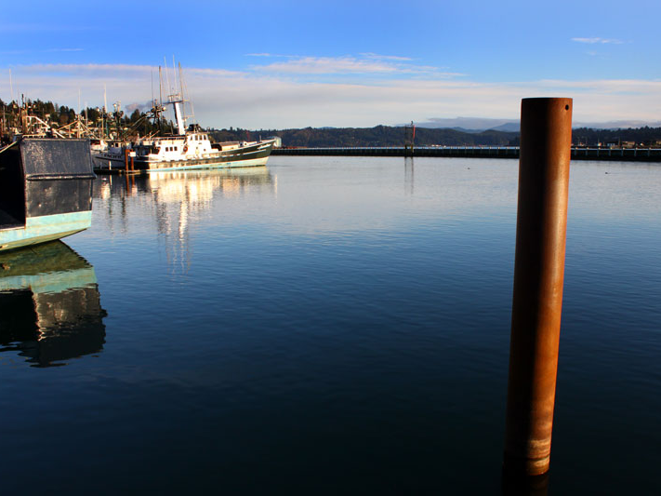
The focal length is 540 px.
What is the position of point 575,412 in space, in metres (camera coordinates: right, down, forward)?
(3.91, 2.63, 8.73)

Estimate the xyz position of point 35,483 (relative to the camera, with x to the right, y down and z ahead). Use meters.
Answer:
(-3.77, 3.01, 6.96)

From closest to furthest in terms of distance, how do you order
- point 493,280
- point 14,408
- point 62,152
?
point 14,408, point 493,280, point 62,152

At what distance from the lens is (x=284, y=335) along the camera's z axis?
40.1ft

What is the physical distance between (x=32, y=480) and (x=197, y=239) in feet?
62.4

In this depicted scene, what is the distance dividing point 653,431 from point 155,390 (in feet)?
26.3

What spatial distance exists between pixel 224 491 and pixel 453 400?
13.6 ft

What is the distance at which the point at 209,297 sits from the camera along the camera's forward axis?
15483 millimetres

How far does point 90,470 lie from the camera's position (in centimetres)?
723

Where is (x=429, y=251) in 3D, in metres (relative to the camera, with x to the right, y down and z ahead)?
(3.97, 0.15, 21.73)

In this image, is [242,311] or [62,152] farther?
[62,152]

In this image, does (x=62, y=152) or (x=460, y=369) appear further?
(x=62, y=152)

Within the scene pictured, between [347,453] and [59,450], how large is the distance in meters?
4.06

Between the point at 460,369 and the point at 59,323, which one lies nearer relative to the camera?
the point at 460,369

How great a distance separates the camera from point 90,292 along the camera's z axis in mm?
16606

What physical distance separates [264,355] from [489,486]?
211 inches

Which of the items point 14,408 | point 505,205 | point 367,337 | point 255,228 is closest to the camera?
point 14,408

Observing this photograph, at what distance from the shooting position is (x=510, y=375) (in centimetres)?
642

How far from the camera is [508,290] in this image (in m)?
15.9

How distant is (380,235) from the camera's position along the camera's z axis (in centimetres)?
2566

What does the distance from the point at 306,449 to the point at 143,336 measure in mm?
6064

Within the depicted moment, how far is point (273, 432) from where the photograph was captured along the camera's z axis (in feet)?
26.8

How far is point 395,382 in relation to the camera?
9.83 m
